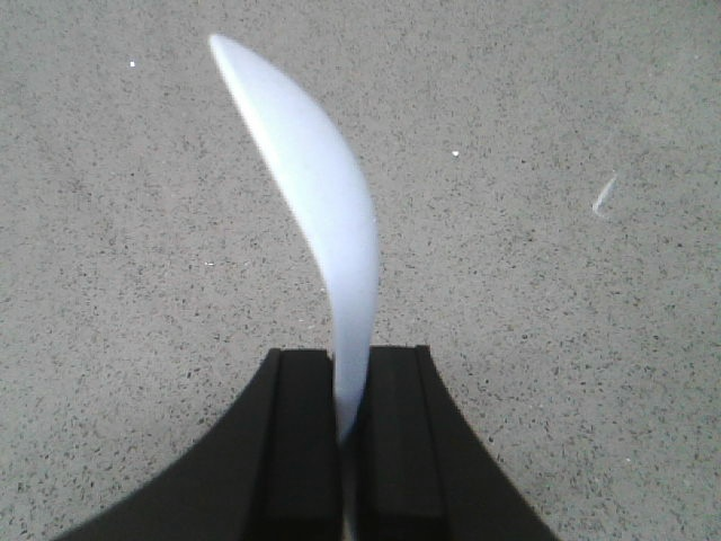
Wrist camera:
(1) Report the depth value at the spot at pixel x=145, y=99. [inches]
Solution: 17.7in
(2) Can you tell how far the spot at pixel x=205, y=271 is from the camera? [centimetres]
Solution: 37.1cm
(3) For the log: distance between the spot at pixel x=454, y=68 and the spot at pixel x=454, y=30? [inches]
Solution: 1.8in
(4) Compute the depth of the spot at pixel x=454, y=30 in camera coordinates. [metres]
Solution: 0.486m
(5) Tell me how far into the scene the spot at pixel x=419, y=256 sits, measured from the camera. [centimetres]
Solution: 37.6cm
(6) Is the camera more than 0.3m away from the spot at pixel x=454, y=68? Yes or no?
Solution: yes
